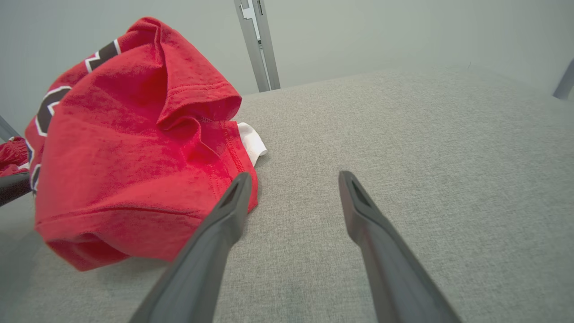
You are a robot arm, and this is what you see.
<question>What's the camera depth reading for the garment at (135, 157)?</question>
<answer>16.9 cm</answer>
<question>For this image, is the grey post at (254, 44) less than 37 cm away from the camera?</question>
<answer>No</answer>
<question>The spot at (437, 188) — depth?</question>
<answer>19.4 cm</answer>
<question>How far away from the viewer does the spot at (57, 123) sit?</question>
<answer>14.9 cm</answer>
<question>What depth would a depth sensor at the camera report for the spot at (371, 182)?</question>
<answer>21.0 cm</answer>
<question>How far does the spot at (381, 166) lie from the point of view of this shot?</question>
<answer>22.2 cm</answer>
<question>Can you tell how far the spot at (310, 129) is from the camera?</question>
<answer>28.9 cm</answer>
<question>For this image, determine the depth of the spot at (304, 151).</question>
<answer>25.6 cm</answer>
